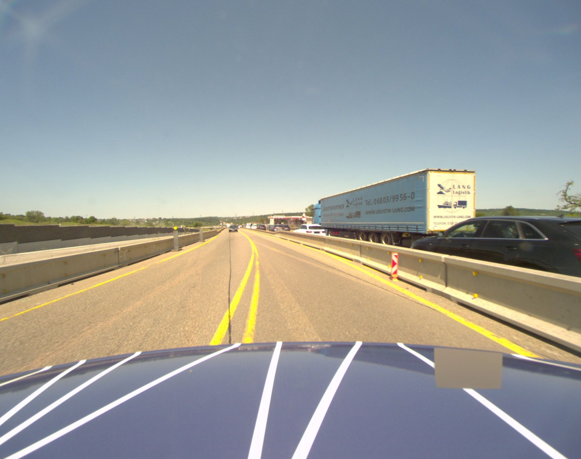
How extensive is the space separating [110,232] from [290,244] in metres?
72.0

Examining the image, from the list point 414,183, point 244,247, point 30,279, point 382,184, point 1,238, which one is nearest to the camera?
point 30,279

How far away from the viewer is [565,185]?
3761 cm

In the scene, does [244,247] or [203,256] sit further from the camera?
[244,247]

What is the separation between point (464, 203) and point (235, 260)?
10.5 metres

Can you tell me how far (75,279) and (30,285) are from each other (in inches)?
48.4

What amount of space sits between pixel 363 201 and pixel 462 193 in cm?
603

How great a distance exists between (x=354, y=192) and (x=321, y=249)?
21.3 feet

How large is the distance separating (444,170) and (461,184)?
102cm

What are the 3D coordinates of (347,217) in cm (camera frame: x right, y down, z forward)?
(440, -95, 1846)

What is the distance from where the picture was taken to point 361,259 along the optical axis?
28.2 ft

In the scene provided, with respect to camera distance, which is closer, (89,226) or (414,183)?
(414,183)

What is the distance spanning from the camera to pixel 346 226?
61.2 ft

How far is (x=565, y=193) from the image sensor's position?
37442 millimetres

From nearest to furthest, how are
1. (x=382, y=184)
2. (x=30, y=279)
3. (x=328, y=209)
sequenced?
1. (x=30, y=279)
2. (x=382, y=184)
3. (x=328, y=209)

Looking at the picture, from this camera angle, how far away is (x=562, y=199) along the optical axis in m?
37.4

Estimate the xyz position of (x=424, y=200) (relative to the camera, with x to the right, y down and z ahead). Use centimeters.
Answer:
(614, -132, 1109)

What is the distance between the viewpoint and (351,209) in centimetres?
1787

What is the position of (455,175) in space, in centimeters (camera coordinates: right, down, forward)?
(721, -237, 1063)

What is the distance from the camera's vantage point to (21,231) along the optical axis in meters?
38.0

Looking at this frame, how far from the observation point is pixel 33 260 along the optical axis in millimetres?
22953

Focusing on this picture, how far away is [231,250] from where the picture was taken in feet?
46.9
